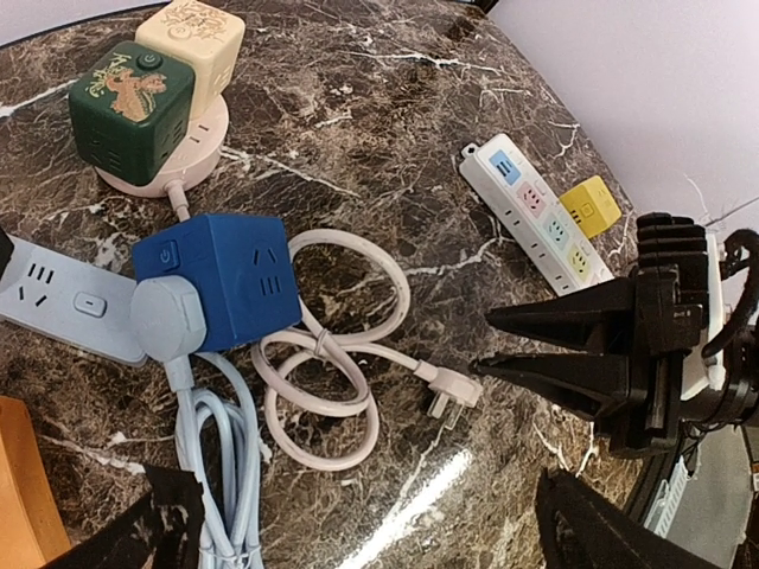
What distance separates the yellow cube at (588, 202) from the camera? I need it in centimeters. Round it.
40
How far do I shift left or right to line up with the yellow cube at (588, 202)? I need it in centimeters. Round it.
right by 24
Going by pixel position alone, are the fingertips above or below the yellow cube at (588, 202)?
below
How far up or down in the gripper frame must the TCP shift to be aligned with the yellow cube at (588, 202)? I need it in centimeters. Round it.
up by 1
